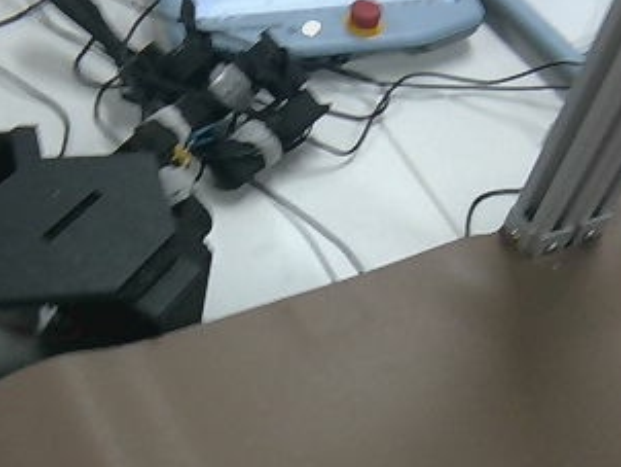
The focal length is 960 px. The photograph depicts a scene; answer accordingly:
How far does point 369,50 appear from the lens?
93.6 cm

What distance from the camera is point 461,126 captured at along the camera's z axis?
913 mm

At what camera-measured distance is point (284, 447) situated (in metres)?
0.55

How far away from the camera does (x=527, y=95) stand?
0.96 m

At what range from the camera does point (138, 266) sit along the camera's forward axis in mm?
596

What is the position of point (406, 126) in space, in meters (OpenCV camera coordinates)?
(0.088, -0.098, 0.903)

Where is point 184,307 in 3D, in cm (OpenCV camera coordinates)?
(-8.2, 4.8, 61.7)

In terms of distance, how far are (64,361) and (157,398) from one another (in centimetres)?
6.2

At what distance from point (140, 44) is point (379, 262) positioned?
0.32 meters

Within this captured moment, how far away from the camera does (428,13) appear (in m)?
0.98

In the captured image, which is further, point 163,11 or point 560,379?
point 163,11

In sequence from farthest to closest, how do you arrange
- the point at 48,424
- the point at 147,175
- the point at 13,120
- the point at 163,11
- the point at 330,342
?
the point at 163,11
the point at 13,120
the point at 147,175
the point at 330,342
the point at 48,424

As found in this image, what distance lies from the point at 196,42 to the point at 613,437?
488 mm

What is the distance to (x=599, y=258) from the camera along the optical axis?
67.7cm

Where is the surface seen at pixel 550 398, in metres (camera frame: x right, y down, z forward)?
(0.149, 0.102, 0.592)

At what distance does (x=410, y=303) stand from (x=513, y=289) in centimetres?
7.4

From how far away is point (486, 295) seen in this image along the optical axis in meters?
0.64

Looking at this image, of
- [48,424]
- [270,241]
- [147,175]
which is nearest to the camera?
[48,424]

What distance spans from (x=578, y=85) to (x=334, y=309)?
202 mm

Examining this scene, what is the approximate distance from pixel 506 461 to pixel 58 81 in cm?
54.5

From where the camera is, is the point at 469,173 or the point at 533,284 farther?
the point at 469,173

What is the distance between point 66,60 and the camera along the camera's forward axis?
0.90 metres

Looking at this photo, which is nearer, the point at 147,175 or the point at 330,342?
the point at 330,342
